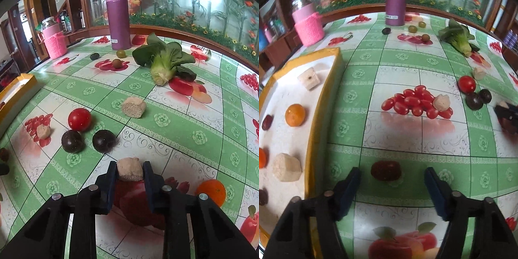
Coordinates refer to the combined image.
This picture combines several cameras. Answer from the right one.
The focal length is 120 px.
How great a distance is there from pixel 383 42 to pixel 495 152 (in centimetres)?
30.1

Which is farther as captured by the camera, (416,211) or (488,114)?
(488,114)

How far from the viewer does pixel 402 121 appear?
0.145 metres

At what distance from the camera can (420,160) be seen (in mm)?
128

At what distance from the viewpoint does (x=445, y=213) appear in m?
0.057

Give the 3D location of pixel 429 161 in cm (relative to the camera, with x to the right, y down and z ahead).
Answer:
(4.5, 3.6, 12.7)

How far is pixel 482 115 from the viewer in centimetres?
15.3

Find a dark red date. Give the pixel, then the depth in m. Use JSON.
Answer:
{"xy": [386, 170], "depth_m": 0.108}

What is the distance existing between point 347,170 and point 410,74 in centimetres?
16.5

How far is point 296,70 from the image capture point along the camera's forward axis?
0.169m

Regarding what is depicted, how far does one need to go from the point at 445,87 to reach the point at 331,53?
0.190 metres

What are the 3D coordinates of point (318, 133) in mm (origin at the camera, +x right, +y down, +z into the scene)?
(-68, 3, 107)

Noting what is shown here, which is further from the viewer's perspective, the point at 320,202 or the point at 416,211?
the point at 416,211

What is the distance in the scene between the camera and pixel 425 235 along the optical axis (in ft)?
0.301

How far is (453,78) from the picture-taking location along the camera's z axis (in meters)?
0.181

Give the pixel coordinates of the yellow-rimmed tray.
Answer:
(314, 111)

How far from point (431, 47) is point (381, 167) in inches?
10.87

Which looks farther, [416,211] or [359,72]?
[359,72]

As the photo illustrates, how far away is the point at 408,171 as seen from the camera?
0.404 feet
